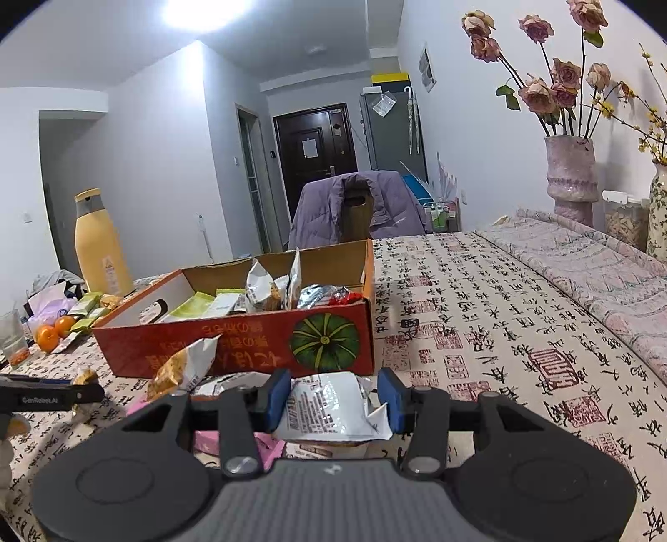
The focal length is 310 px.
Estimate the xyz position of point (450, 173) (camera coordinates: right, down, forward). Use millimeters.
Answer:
(835, -926, 2005)

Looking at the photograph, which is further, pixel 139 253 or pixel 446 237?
pixel 139 253

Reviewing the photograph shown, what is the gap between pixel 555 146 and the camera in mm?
482

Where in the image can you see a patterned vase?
(658,208)

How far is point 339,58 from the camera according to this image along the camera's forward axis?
3313 millimetres

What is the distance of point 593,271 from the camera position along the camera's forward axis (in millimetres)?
348

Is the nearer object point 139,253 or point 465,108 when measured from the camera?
point 465,108

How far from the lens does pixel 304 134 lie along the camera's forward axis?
4.314 metres

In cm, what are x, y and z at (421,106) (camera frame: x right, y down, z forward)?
(80.1, -179.2, 237.2)

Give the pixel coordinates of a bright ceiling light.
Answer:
(200, 13)

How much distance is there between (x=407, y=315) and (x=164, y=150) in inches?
125.44

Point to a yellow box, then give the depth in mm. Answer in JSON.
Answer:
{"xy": [389, 78], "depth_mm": 2615}

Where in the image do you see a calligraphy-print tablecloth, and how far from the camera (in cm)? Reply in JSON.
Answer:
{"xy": [479, 300], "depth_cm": 35.7}

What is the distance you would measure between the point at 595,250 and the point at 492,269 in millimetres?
221

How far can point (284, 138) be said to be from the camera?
4.355 m

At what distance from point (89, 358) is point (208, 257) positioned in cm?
272.8

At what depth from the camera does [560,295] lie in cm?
32.5

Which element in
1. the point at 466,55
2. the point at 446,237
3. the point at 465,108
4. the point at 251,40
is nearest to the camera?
the point at 446,237

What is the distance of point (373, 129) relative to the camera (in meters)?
2.743

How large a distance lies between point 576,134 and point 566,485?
0.739 m

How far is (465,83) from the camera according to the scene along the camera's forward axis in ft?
4.026
